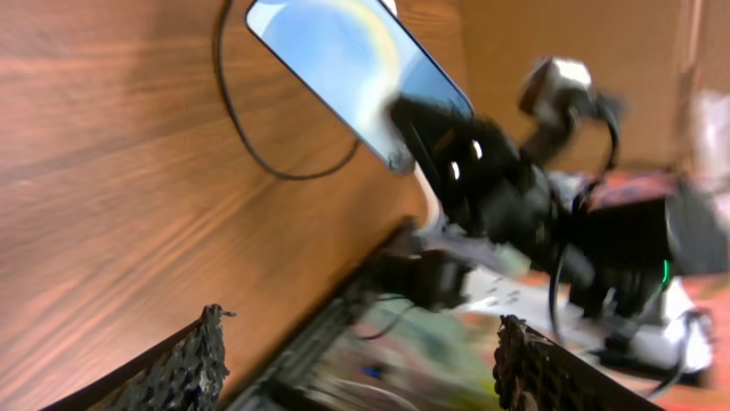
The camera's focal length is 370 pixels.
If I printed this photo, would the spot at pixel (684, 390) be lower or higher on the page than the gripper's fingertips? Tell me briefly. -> In the photo, the spot at pixel (684, 390) appears lower than the gripper's fingertips.
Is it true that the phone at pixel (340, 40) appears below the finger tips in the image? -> No.
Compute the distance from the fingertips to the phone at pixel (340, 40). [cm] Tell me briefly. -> Estimated at 21.0 cm.
